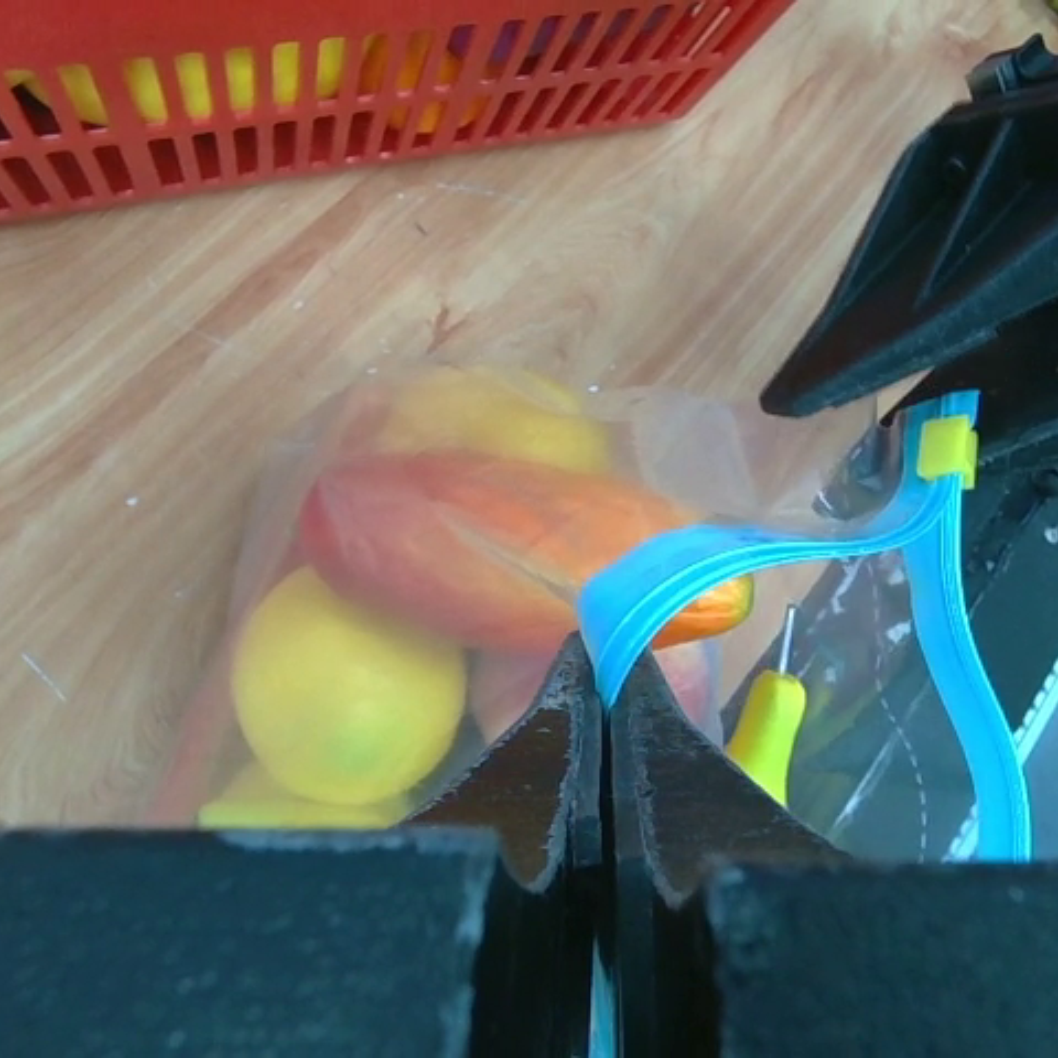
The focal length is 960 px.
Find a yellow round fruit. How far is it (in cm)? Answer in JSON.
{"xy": [342, 677], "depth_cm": 24.6}
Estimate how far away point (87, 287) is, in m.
0.37
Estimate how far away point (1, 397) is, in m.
0.35
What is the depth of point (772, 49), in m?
0.50
